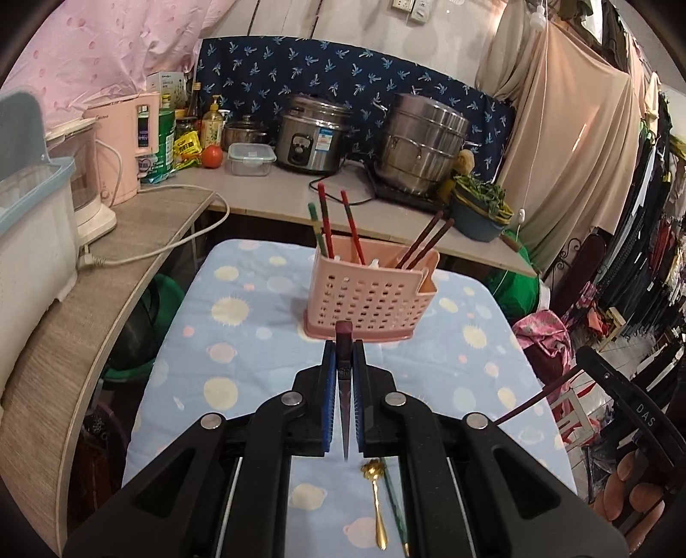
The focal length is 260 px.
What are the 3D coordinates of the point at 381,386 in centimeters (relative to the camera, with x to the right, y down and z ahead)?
(1.3, 3.8, 8.6)

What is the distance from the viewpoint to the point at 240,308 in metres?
0.401

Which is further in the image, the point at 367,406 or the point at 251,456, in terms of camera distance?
the point at 367,406

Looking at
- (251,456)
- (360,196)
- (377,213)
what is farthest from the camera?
(360,196)

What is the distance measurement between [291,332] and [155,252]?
25.7 cm

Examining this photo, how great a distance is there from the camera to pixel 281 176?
2.577ft

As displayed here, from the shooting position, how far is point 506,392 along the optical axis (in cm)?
37.5

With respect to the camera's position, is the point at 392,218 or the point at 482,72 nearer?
the point at 392,218

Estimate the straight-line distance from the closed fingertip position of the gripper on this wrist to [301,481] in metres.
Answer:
0.219

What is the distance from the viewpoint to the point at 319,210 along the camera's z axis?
65.2 cm

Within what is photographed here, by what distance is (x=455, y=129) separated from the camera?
0.669m

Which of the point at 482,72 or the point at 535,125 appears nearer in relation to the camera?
the point at 535,125

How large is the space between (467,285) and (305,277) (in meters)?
0.411

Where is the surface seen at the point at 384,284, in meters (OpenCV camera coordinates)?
(0.052, 0.008, 0.338)

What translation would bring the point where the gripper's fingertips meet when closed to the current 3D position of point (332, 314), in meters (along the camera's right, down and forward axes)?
(-0.015, 0.016, 0.239)

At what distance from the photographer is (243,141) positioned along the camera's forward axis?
846 millimetres

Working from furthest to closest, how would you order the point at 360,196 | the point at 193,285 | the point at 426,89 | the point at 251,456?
the point at 426,89 → the point at 360,196 → the point at 193,285 → the point at 251,456

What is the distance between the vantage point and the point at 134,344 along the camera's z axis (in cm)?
44.0

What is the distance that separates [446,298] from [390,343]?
0.210 metres

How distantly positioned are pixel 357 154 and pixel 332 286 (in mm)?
963

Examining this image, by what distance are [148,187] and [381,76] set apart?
932 mm

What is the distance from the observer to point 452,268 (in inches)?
34.76

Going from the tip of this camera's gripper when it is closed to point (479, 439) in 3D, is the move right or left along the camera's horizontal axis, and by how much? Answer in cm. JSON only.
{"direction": "right", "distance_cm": 3.6}

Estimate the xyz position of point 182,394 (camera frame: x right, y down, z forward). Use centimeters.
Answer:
(-20.4, 14.6, 26.4)

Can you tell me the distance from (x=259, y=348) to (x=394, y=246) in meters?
0.245

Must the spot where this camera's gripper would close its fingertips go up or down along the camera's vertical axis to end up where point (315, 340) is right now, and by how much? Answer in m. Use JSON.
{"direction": "down", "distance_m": 0.059}

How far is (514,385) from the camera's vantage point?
391 millimetres
